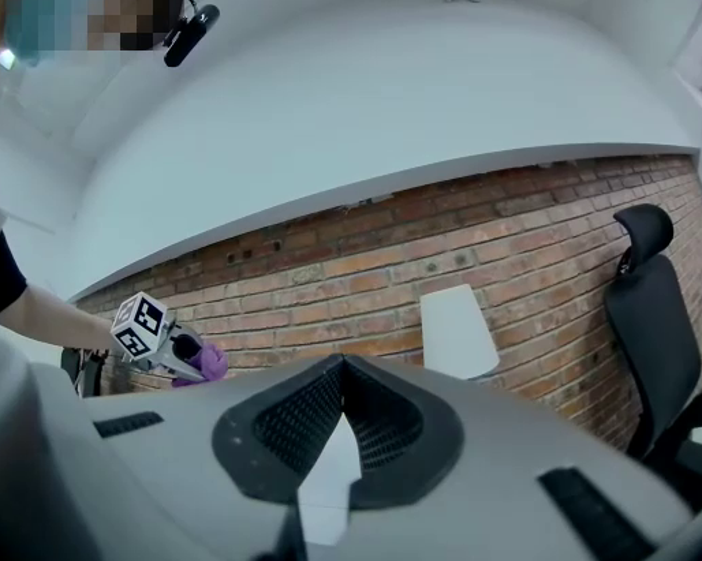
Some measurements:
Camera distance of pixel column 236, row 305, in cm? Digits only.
65
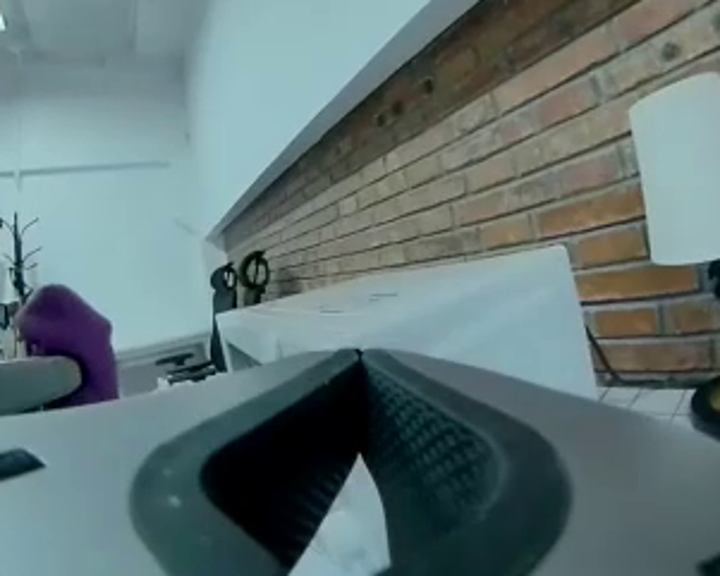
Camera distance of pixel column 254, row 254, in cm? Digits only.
160
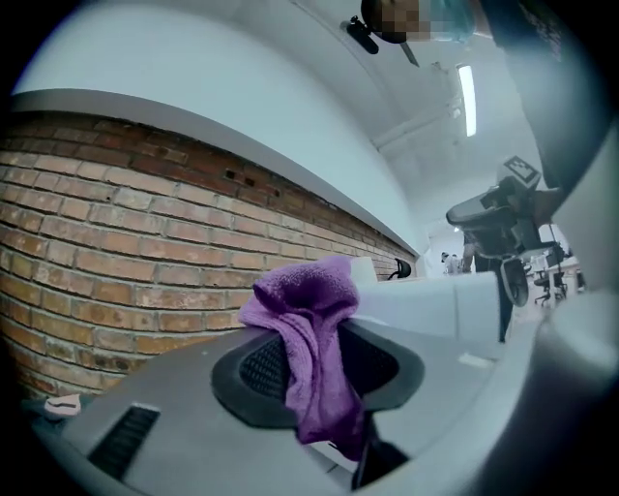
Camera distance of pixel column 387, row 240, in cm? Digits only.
146
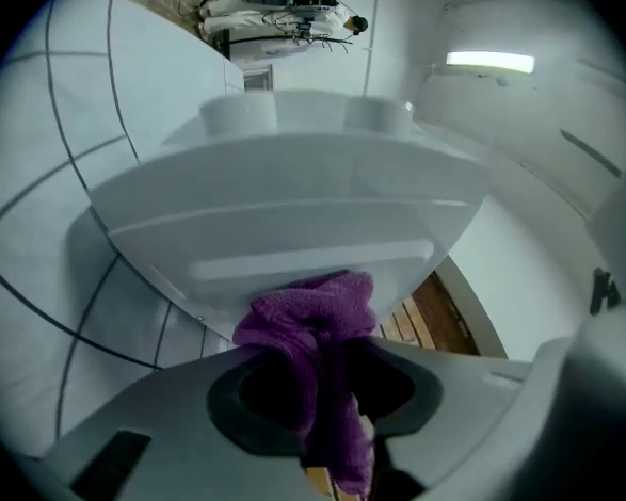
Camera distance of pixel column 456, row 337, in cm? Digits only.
42
